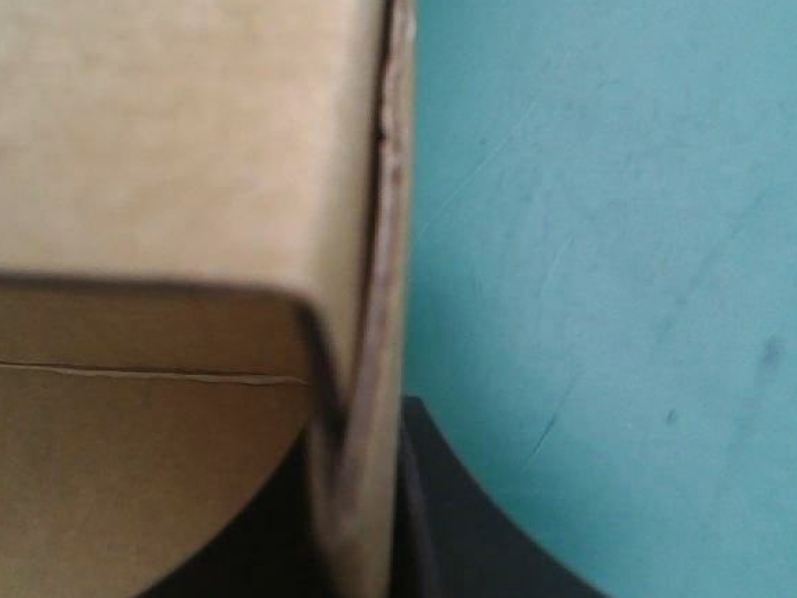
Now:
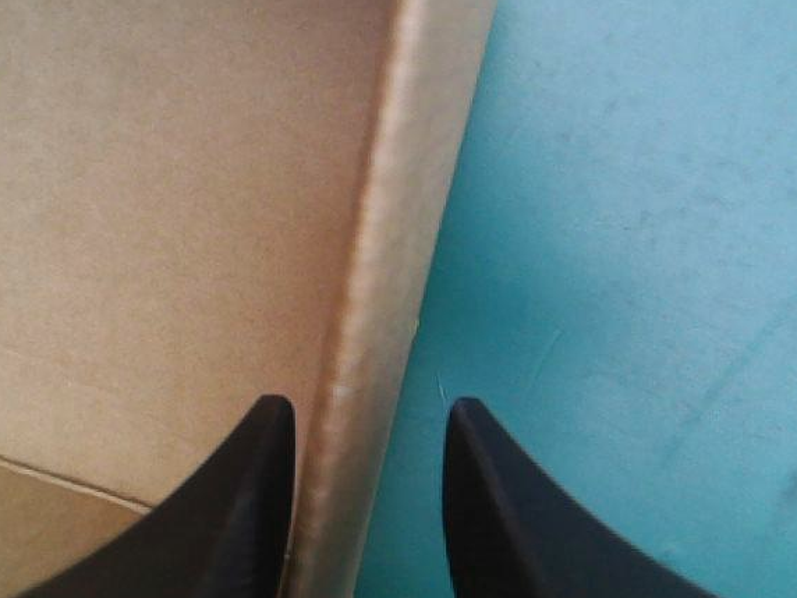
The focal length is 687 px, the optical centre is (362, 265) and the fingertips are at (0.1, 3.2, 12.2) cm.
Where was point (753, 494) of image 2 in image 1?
[736, 361]
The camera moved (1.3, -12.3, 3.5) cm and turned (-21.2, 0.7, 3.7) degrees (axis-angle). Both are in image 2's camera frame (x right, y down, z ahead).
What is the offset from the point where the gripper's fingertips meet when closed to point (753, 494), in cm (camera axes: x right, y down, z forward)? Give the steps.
In image 1: (736, 361)
Lens distortion: small
Without the rotation = (736, 361) rotated by (21.2, -0.7, -3.7) degrees = (731, 79)
Disparity in y = 79 − 494 = -415 px
Pixels from centre = 79 − 265 = -186 px
Depth = (focal length × move down − pixels from centre × move ahead) ÷ disparity = (687 × (-12.3) − (-186) × 3.5) ÷ (-415) = (-8450.1 − (-651)) ÷ (-415) = -7799.1 ÷ (-415) = 18.8 cm
Right of the camera = (x − centre x) × depth ÷ focal length = (753 − 362) × 18.8 ÷ 687 = 10.7 cm
Down from the camera = (y − centre y) × depth ÷ focal length = (494 − 265) × 18.8 ÷ 687 = 6.3 cm
From the fingertips = (right, down, depth) − fingertips = (10.7, 6.3, 18.8) − (0.1, 3.2, 12.2) = (10.6, 3.1, 6.6) cm
If I closed now, would that point be between the fingertips? no
